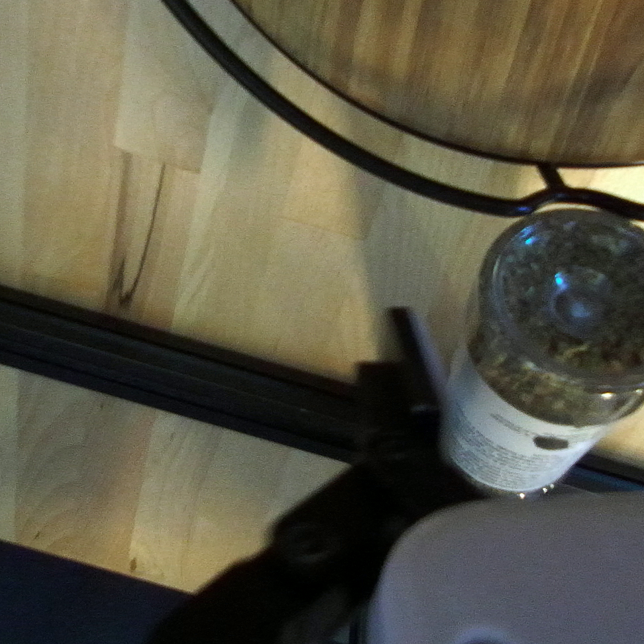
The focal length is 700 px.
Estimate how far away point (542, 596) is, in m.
0.070
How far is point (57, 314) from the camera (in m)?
0.251
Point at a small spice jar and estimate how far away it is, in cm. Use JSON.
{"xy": [584, 322], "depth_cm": 14.4}
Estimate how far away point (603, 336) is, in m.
0.143
